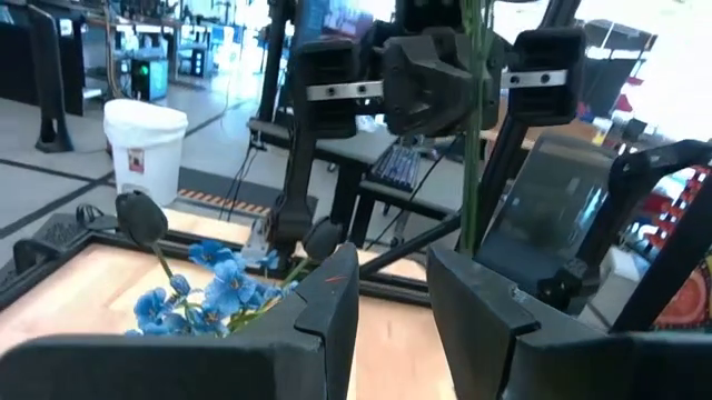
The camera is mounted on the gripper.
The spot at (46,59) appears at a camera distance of 260 cm.
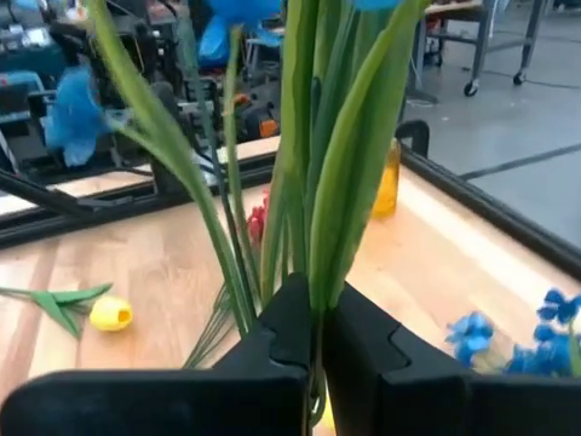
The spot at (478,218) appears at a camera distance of 51 cm.
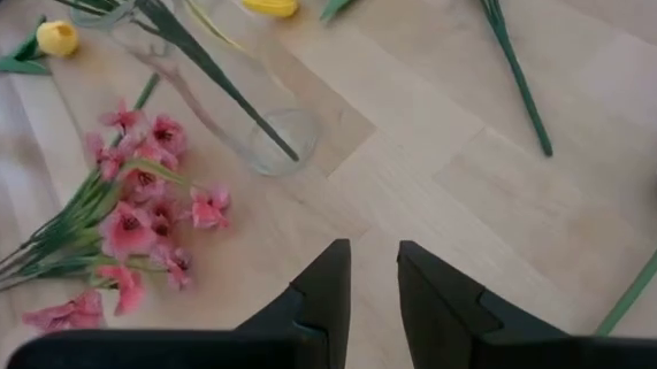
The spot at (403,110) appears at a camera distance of 25 cm.
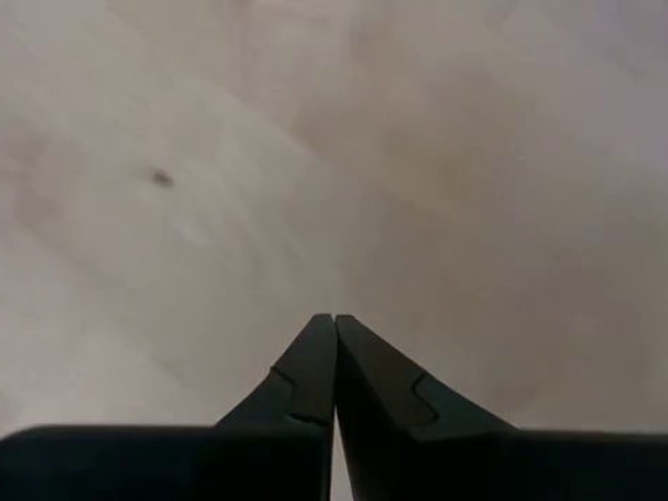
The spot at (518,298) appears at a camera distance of 12 cm.
